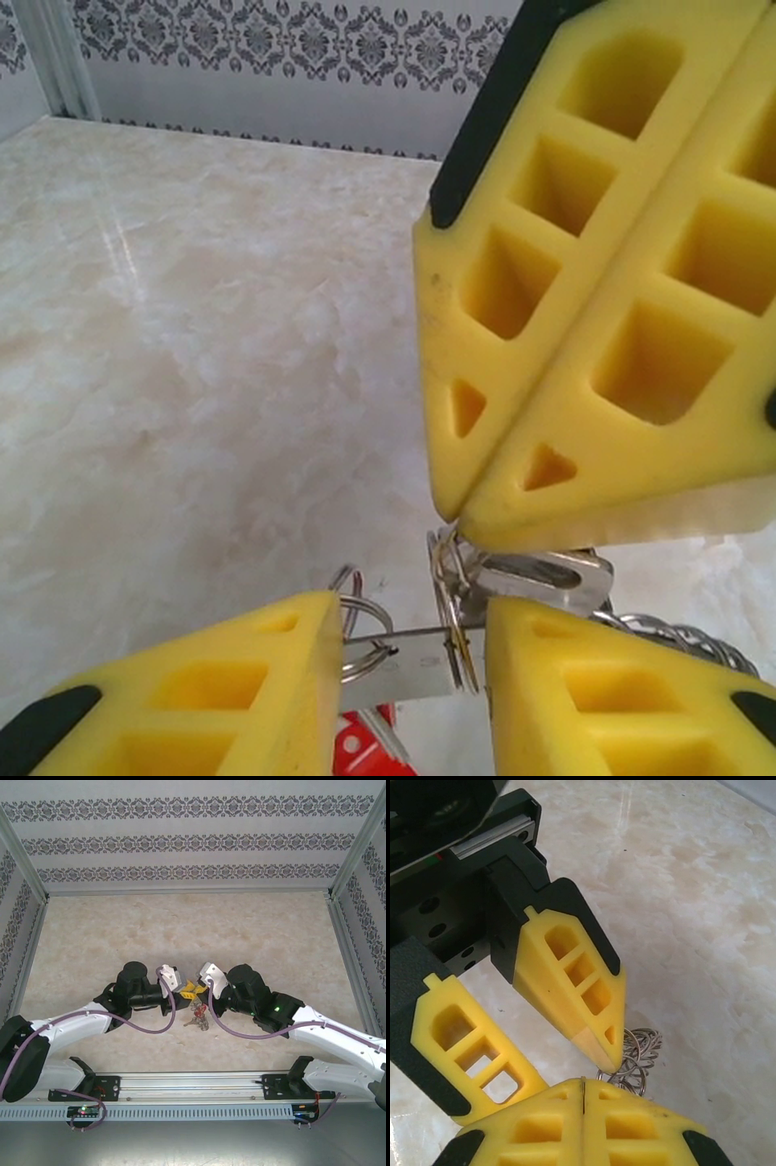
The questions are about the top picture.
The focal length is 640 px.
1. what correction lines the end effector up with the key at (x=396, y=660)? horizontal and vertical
0.3 centimeters left and 1.5 centimeters down
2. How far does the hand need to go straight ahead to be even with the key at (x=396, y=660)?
0.6 centimeters
